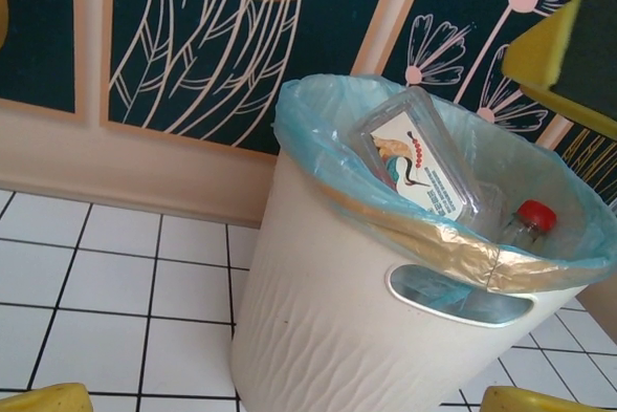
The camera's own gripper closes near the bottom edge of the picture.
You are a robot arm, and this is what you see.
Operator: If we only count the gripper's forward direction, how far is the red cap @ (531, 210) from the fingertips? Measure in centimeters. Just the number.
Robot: 26.5
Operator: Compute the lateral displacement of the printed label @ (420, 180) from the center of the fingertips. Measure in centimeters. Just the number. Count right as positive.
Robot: 8.4
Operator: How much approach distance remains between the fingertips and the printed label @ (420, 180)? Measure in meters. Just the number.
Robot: 0.180
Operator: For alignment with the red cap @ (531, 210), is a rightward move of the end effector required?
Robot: Yep.
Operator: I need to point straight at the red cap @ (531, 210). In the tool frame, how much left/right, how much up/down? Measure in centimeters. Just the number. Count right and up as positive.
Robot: 21.3, -5.1
